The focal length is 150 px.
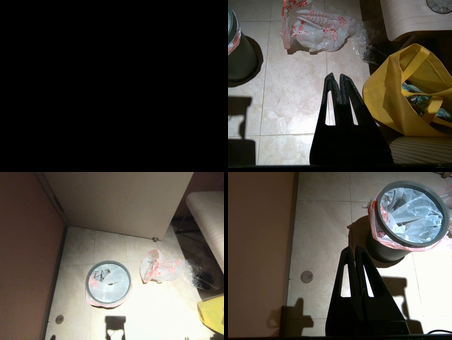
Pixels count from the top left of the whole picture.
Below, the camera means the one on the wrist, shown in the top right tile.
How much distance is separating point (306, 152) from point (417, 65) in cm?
53.0

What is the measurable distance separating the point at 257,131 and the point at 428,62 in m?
0.68

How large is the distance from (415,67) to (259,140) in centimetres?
65.8

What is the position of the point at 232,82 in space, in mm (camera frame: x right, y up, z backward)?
(-518, 6, -680)

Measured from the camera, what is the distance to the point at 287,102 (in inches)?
26.74

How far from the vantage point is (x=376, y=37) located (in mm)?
765

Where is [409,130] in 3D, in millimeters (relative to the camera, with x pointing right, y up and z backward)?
(213, -141, -483)

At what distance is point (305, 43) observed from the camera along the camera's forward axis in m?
0.68

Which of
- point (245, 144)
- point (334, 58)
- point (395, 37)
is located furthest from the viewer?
point (334, 58)

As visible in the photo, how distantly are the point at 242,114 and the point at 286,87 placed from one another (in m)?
0.23

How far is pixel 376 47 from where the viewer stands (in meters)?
0.74

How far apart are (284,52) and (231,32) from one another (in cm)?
29.5

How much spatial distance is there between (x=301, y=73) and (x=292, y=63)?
7.2cm

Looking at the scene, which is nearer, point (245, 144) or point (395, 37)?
point (395, 37)

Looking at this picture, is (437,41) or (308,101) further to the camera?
(437,41)

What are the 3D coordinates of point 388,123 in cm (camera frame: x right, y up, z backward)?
(18.2, -15.2, -59.7)

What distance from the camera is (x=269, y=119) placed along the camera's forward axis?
647 mm

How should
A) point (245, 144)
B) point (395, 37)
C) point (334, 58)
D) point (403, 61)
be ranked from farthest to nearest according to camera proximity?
point (334, 58) > point (245, 144) > point (403, 61) > point (395, 37)

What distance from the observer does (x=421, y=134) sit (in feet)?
1.43

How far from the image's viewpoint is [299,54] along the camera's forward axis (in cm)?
76.3

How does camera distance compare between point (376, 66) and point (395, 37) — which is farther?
point (376, 66)

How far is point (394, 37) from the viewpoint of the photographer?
16.02 inches

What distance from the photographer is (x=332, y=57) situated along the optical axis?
0.78m
